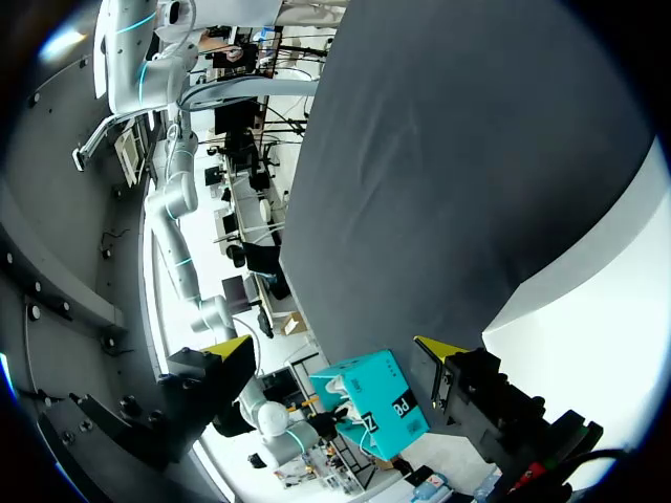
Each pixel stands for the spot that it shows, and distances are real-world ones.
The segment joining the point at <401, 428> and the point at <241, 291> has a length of 3.3 metres.
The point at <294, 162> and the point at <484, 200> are 2.8 metres apart.
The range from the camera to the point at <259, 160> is 3.4 metres.
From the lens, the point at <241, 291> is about 3.3 metres away.
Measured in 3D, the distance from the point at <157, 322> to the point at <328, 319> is 3.0 metres.
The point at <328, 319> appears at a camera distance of 0.9 metres.
